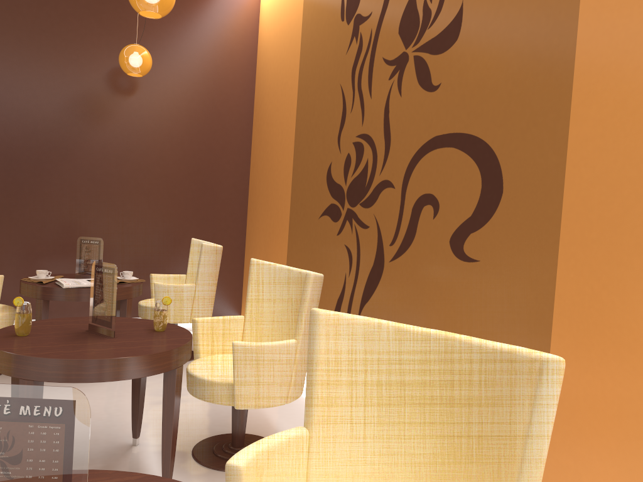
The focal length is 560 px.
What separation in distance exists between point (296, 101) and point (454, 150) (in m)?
2.52

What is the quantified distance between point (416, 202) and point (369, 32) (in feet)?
4.27

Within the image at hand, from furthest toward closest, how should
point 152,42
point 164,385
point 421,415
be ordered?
point 152,42, point 164,385, point 421,415

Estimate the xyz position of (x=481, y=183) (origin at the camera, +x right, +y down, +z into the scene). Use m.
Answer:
(0.70, -0.25, 2.42)

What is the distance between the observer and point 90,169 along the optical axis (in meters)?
5.61

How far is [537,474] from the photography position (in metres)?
1.23

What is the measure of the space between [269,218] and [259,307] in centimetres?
227

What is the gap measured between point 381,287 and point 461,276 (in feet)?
2.53

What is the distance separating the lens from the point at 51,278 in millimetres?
4177

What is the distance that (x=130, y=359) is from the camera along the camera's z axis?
2236 millimetres

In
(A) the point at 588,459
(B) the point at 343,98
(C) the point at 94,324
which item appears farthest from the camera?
(B) the point at 343,98

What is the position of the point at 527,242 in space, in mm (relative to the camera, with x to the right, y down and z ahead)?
(794, 6, 2149)

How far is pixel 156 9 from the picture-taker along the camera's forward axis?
11.4 feet

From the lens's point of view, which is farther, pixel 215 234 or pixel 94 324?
pixel 215 234

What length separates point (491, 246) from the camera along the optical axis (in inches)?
92.3

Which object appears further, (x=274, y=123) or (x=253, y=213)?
(x=253, y=213)

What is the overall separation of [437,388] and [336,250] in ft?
7.67

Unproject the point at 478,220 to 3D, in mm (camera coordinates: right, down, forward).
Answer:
(687, -89, 2430)

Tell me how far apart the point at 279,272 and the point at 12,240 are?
3408 mm

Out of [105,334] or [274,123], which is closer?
[105,334]

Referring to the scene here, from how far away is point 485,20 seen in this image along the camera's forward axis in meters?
2.45

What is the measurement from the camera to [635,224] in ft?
5.64

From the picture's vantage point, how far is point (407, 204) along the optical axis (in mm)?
3007
